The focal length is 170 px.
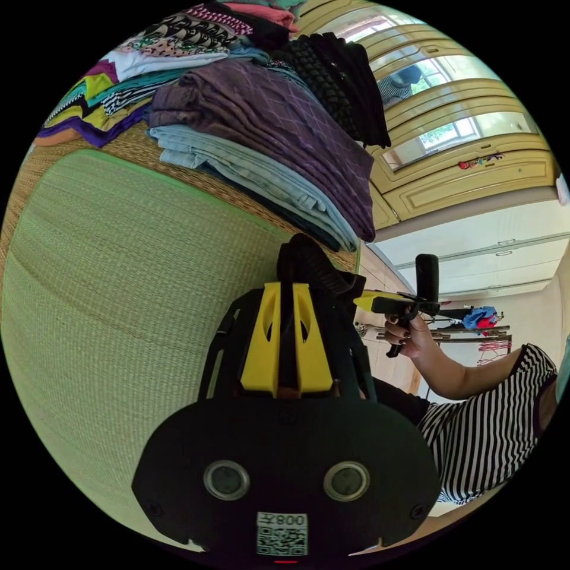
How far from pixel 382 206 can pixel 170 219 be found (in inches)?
60.45

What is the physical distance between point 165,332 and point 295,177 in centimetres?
29.3

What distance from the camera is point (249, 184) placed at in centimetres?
23.4

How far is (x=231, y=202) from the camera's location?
0.833 ft

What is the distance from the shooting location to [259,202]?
0.918ft

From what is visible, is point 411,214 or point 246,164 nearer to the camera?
point 246,164

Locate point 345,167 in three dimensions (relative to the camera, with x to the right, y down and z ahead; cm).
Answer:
(12.2, -25.3, 27.8)

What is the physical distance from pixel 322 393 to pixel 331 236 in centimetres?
32.6

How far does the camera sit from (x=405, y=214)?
3.901ft

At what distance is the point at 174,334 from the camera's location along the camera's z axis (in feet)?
0.638

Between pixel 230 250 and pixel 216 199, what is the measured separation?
9.3 centimetres

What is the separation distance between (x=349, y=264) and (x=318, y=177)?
0.225 m

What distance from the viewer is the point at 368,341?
1.602m

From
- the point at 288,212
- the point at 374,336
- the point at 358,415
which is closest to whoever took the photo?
the point at 358,415

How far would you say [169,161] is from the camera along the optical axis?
17.8cm

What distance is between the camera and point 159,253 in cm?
19.0

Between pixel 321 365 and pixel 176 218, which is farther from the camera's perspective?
pixel 176 218

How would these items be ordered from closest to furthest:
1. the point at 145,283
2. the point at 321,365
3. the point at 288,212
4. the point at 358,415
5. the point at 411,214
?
the point at 358,415
the point at 321,365
the point at 145,283
the point at 288,212
the point at 411,214

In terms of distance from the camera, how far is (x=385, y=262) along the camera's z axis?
1.886m

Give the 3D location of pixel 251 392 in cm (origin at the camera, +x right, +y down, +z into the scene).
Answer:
(-1.5, 4.2, 6.1)

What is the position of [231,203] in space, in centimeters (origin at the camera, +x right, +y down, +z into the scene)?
(-9.4, -14.7, 25.3)

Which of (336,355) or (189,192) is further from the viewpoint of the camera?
(189,192)

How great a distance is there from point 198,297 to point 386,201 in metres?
1.520
